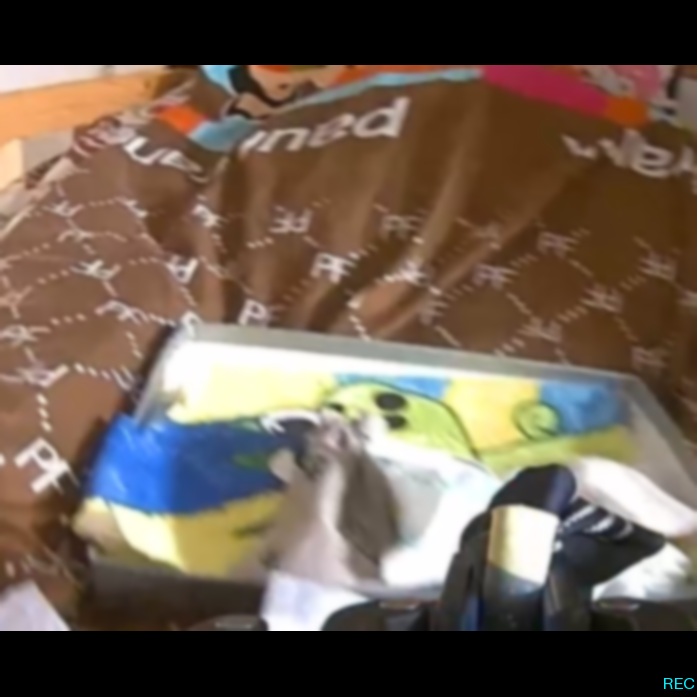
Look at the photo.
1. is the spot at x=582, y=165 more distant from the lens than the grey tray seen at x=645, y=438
Yep
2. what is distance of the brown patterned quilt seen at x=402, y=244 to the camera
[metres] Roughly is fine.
Approximately 0.65 metres
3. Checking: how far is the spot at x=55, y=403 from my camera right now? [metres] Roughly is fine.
Approximately 0.41 metres
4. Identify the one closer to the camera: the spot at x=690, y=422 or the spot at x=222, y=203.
The spot at x=690, y=422
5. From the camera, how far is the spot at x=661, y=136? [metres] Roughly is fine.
Approximately 0.77 metres
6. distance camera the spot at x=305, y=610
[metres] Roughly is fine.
Approximately 0.30 metres
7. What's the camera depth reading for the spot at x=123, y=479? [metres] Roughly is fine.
Approximately 0.38 metres
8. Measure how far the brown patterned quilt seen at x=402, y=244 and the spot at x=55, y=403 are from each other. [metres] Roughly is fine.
Approximately 0.35 metres
